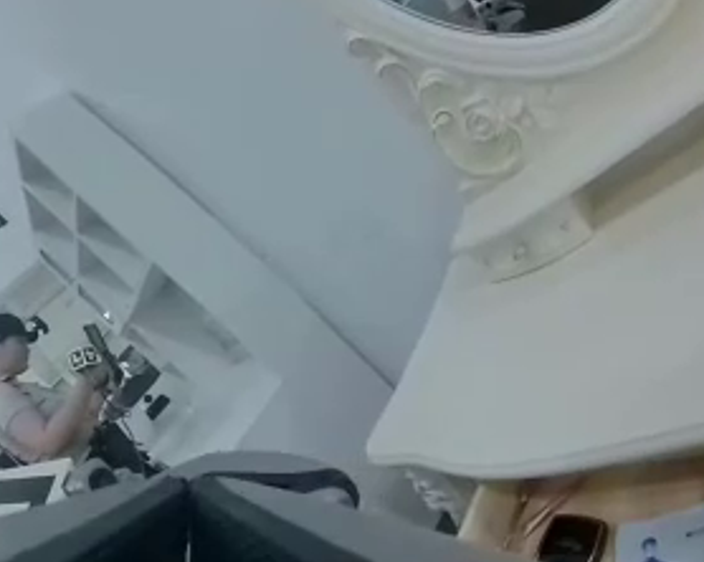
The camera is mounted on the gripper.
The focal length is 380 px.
How far is the surface at x=464, y=375 from me, looking through this camera in inches? Reply in plain English. -> The camera is separated from the surface at x=464, y=375 by 21.2 inches.
the surface at x=454, y=67 further than 29 inches from cam -> No
please estimate depth for the surface at x=495, y=449
I need it in inches. Reply in plain English. -> In camera coordinates, the surface at x=495, y=449 has a depth of 15.9 inches.
Find the distance between the surface at x=436, y=56 and the camera. I need it in inches. Reply in plain English. -> The surface at x=436, y=56 lies at roughly 21.3 inches from the camera.
The surface at x=112, y=254 — depth in inches? Reply in plain English. -> By my estimate, the surface at x=112, y=254 is 43.2 inches from the camera.
depth of the surface at x=315, y=289
I need it in inches. Reply in plain English. -> Looking through the camera, the surface at x=315, y=289 is about 44.9 inches away.
What is the distance between the camera and the surface at x=540, y=145 in inches? Reply in plain English. -> In this image, the depth of the surface at x=540, y=145 is roughly 22.8 inches.
